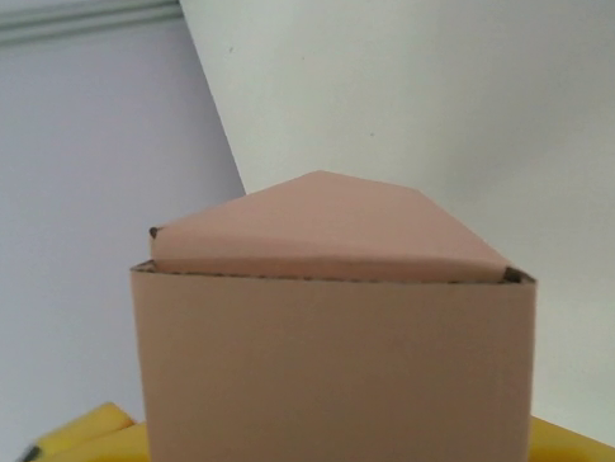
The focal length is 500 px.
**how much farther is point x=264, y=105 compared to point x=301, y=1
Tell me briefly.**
5.9 in farther.

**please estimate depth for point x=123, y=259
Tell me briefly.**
About 27.8 in.

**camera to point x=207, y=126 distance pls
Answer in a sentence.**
The camera is 30.4 in from point x=207, y=126.

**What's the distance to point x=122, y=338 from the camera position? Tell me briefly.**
About 27.3 in from the camera.

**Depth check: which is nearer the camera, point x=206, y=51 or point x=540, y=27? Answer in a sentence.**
The closer one is point x=540, y=27.

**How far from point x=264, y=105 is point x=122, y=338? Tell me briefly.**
roughly 15.1 in

